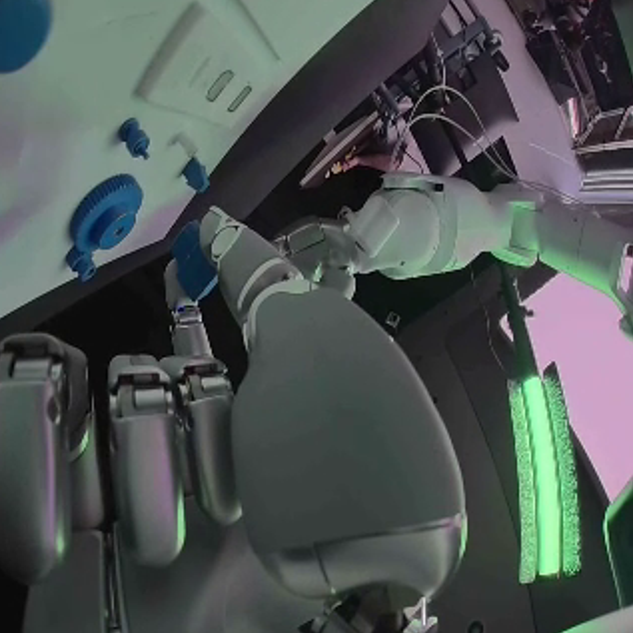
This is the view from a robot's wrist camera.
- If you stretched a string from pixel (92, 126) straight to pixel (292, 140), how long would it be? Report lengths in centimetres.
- around 38.5 cm
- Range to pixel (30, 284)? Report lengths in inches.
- around 4.8 in
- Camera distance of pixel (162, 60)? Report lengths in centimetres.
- around 9.7 cm
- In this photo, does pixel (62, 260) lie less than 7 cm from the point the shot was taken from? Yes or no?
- no
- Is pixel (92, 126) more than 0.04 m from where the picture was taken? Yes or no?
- yes
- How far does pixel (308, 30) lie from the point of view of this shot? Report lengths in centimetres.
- around 17.4 cm
